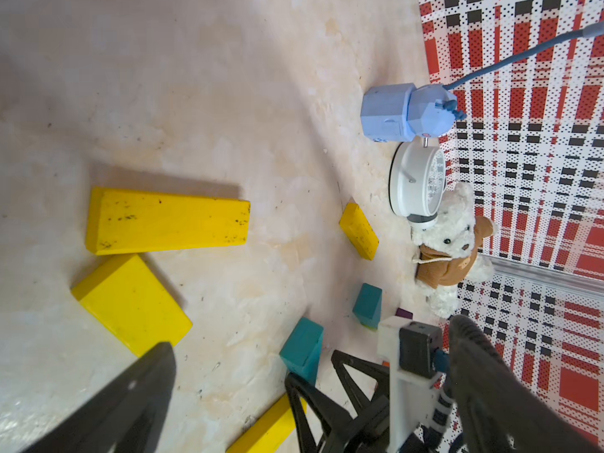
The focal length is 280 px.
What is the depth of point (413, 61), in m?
0.44
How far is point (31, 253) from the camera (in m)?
0.13
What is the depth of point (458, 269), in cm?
59.2
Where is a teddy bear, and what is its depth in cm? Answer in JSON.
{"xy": [449, 243], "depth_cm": 52.5}
